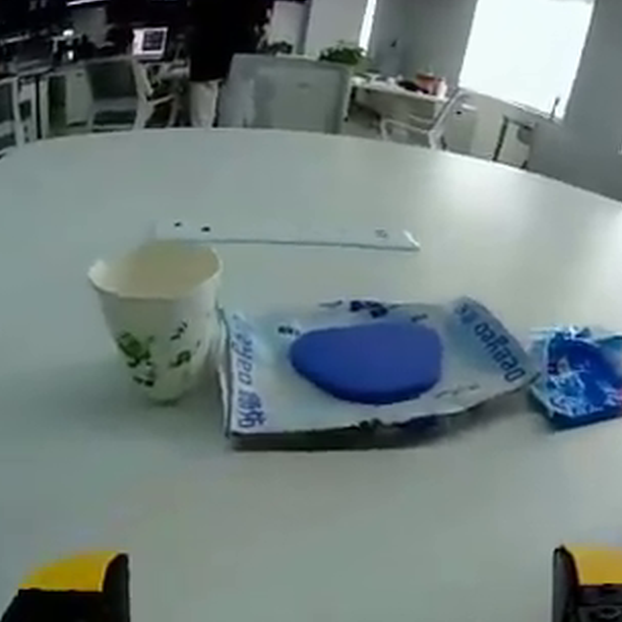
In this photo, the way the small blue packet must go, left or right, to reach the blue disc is left.
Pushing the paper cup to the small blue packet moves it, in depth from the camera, farther
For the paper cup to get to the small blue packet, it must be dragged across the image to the right.
